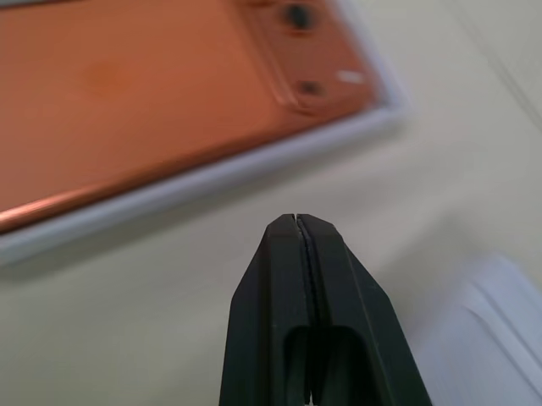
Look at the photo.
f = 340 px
Question: Give an estimate of the distance between pixel <429, 222> and pixel <141, 260>.
A: 182 millimetres
B: 58 millimetres
C: 85 millimetres
D: 124 millimetres
Answer: D

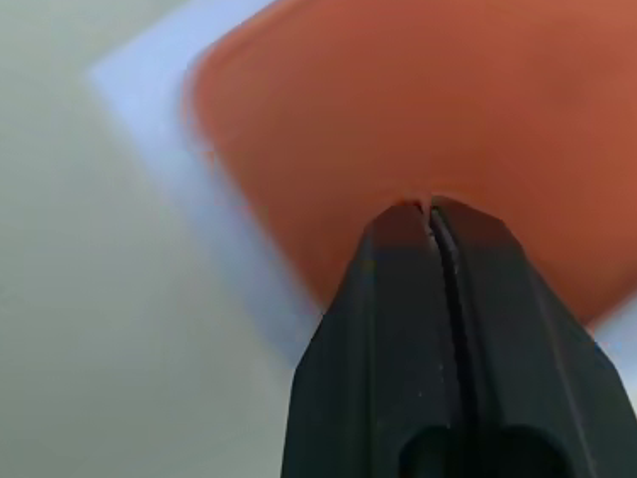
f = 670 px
Question: Give an estimate of the distance between pixel <428, 216> and pixel <490, 373>.
A: 28 millimetres
B: 72 millimetres
C: 17 millimetres
D: 45 millimetres
Answer: A

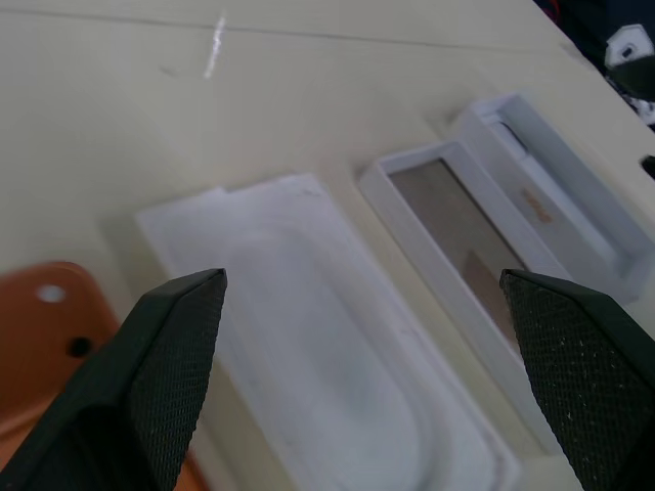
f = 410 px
Question: Give an estimate of the distance between pixel <28, 412> and pixel <255, 358>.
A: 160 millimetres
B: 332 millimetres
C: 77 millimetres
D: 690 millimetres
Answer: C

